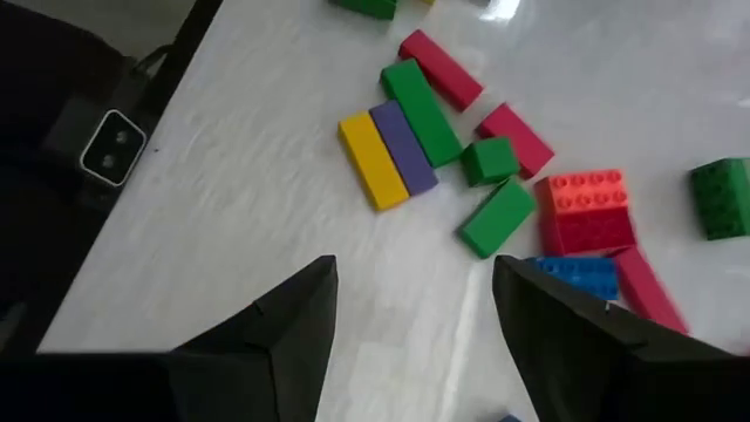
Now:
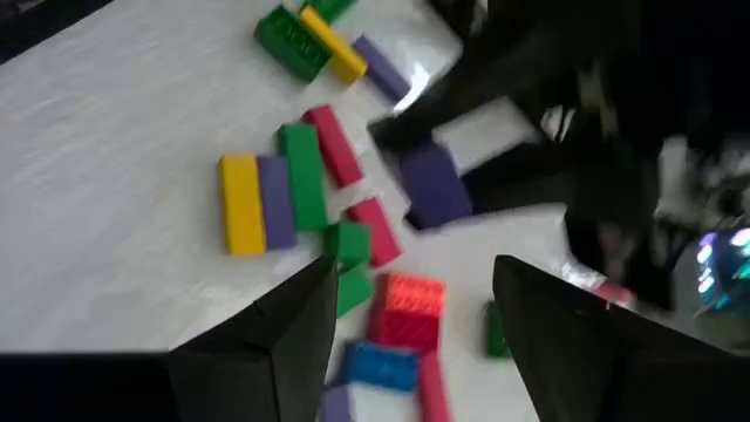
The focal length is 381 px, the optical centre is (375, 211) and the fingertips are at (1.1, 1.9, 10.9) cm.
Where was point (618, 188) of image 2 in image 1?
out of view
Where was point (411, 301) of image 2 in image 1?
[584, 200]
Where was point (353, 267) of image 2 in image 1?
[505, 183]
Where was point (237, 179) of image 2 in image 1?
[359, 141]
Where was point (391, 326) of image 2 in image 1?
[569, 232]
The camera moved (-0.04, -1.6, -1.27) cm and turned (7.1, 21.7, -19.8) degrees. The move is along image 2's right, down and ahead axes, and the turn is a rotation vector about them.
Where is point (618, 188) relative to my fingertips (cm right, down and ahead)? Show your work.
Same point in image 1: out of view, so can't triangulate
Depth ≈ 13.2 cm
Right of the camera = (x − centre x) × depth / focal length = (618 − 375) × 13.2 / 381 = 8.4 cm
Down from the camera = (y − centre y) × depth / focal length = (188 − 211) × 13.2 / 381 = -0.8 cm
From the fingertips = (right, down, depth) − fingertips = (8.4, -0.8, 13.2) − (1.1, 1.9, 10.9) = (7.3, -2.7, 2.3) cm
Between the fingers? no
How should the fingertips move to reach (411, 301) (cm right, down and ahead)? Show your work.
Same point in image 1: (584, 200)
Lens distortion: small
Without the rotation = (584, 200) rotated by (-7.1, -21.7, 19.8) degrees = (411, 286)
Shift in y = 286 − 301 = -15 px
Pixels from centre = 286 − 211 = 75 px
Depth = (focal length × move down − pixels from centre × move ahead) / shift = (381 × (-1.6) − 75 × (-1.27)) / (-15) = (-609.6 − (-95.25)) / (-15) = -514.35 / (-15) = 34.3 cm
Right of the camera = (x − centre x) × depth / focal length = (411 − 375) × 34.3 / 381 = 3.2 cm
Down from the camera = (y − centre y) × depth / focal length = (301 − 211) × 34.3 / 381 = 8.1 cm
From the fingertips = (right, down, depth) − fingertips = (3.2, 8.1, 34.3) − (1.1, 1.9, 10.9) = (2.1, 6.2, 23.4) cm
Between the fingers? no
